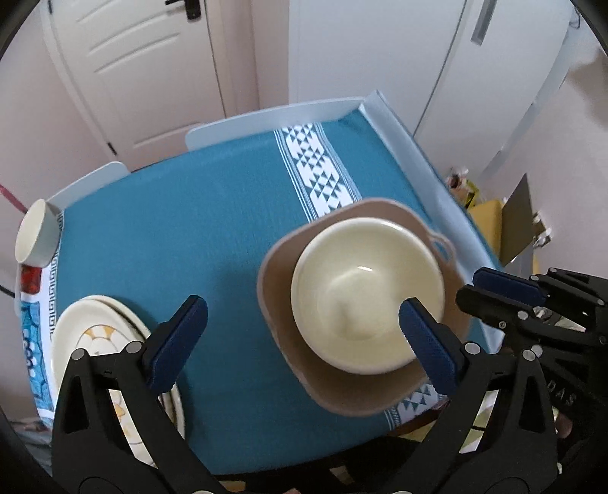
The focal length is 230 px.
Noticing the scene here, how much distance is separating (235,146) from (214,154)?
1.30 inches

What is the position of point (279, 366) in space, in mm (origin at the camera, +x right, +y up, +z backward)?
(-21, -113, -191)

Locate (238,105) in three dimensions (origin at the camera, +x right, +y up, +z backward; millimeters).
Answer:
(-350, 731, -1077)

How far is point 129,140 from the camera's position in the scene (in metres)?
1.022

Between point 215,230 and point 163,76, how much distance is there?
1117mm

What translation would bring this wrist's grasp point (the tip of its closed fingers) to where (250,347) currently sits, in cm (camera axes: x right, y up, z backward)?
(-4.8, -6.2, -6.7)

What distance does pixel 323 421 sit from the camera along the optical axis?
16.7cm

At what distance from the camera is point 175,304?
208 mm

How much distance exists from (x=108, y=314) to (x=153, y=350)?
0.558ft

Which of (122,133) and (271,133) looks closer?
(271,133)

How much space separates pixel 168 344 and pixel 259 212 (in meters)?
0.206

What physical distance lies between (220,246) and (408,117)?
1.638ft

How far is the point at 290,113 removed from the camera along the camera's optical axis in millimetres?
307

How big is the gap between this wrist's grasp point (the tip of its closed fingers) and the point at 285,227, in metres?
0.136

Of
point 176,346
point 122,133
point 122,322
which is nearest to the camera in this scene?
point 176,346

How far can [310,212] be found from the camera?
265mm

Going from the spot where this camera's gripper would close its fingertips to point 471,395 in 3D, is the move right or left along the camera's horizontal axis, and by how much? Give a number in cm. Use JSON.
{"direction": "right", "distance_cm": 5.0}

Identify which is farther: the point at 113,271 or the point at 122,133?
the point at 122,133

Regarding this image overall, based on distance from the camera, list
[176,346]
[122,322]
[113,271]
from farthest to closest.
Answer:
[113,271] > [122,322] > [176,346]

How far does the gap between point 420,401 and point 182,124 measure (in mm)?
1461

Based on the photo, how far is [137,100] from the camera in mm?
831

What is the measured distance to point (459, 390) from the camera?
0.155ft

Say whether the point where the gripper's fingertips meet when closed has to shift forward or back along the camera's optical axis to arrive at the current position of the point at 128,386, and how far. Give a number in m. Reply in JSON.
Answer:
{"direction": "back", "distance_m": 0.086}

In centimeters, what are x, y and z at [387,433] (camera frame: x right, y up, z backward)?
(8.1, -18.5, -15.9)

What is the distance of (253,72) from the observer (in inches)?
36.02

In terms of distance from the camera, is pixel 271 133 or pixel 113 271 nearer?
pixel 113 271

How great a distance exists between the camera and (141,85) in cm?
76.4
